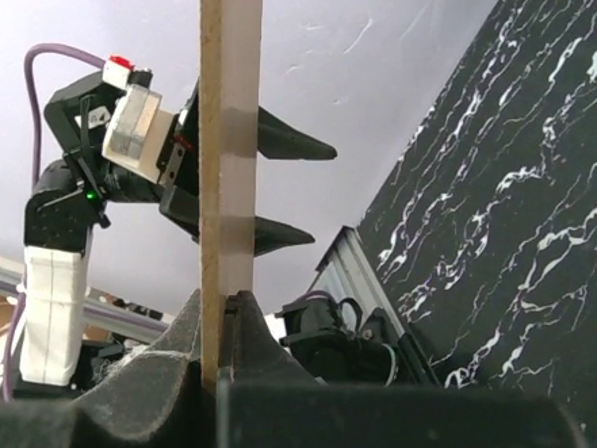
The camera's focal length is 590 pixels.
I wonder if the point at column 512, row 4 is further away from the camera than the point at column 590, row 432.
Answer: yep
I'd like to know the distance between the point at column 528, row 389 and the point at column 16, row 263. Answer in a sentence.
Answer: In the real scene, the point at column 528, row 389 and the point at column 16, row 263 are separated by 0.763 m, point to point.
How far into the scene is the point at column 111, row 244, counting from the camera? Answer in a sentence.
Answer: The estimated depth of the point at column 111, row 244 from the camera is 0.928 m.
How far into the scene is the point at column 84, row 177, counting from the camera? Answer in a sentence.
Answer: The point at column 84, row 177 appears at a camera distance of 0.510 m.
